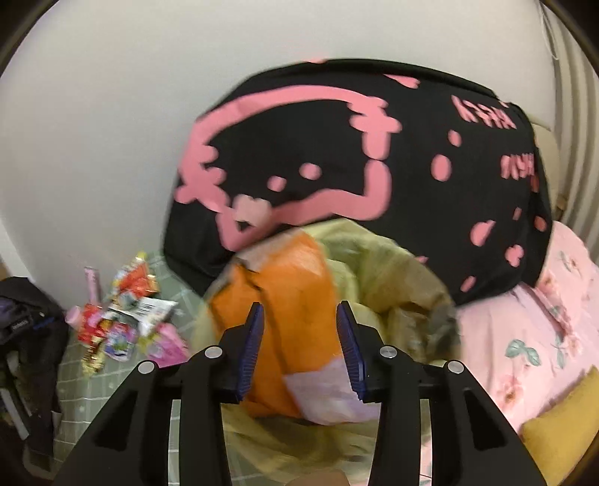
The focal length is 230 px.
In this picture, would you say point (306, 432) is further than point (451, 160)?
No

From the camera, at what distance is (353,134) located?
261 millimetres

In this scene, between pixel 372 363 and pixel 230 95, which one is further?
pixel 230 95

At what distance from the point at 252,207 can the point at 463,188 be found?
359 mm

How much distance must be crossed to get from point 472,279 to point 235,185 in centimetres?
57.5

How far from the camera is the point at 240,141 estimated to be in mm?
274

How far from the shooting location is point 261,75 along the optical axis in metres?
0.275

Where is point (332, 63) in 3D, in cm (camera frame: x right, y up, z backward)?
(5.0, 29.1, -26.9)

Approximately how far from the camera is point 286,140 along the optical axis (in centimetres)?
26.5

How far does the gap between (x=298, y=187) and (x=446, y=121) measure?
29.0 centimetres

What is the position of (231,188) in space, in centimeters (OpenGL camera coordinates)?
(-9.2, 8.5, -29.6)

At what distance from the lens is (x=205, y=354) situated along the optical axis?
7.2 centimetres

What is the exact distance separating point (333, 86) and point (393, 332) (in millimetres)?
318

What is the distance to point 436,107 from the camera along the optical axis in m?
0.291

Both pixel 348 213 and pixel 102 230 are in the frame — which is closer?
pixel 348 213

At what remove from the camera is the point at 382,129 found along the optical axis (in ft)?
0.859

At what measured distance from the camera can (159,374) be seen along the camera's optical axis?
6.2cm

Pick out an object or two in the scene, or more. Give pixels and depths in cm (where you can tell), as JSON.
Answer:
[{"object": "yellow cushion", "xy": [562, 437]}, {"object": "yellow-green trash bag", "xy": [393, 269], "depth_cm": 19.7}, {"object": "orange packet", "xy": [292, 284]}]
